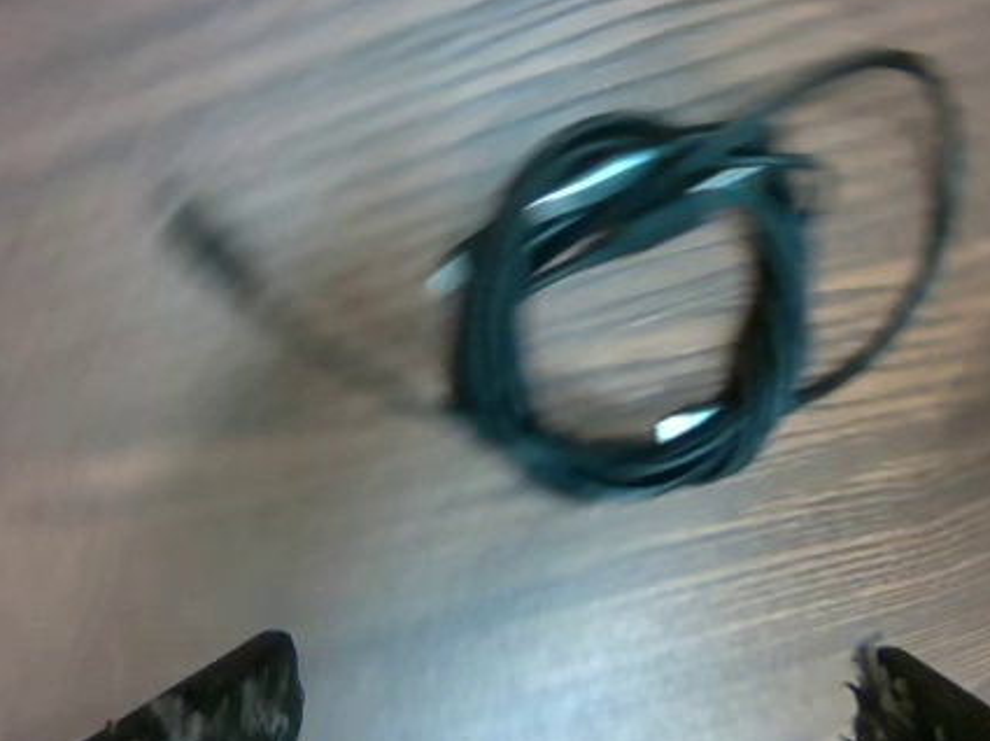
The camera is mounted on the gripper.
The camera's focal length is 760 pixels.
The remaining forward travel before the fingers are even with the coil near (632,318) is 14.7 centimeters.
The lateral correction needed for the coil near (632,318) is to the right.
